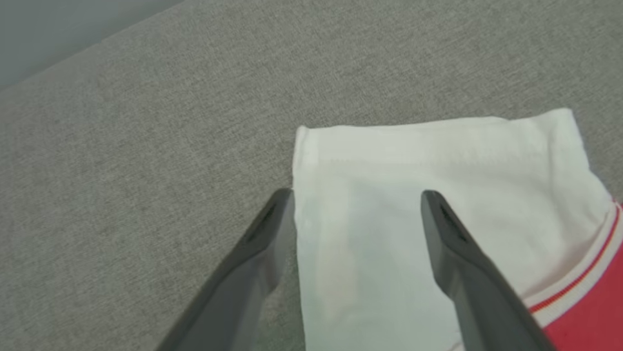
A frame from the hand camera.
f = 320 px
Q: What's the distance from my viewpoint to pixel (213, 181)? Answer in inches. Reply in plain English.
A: In camera coordinates, pixel (213, 181) has a depth of 6.1 inches.
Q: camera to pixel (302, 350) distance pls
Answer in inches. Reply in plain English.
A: Relative to the camera, pixel (302, 350) sits at a depth of 5.2 inches.
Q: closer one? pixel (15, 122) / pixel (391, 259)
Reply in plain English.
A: Looking at pixel (15, 122) and pixel (391, 259), the camera sits closer to pixel (391, 259).
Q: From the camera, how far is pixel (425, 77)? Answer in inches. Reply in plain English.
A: Pixel (425, 77) lies at roughly 6.2 inches from the camera.
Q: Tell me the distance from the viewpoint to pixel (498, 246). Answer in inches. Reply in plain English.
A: The range from the camera to pixel (498, 246) is 5.1 inches.
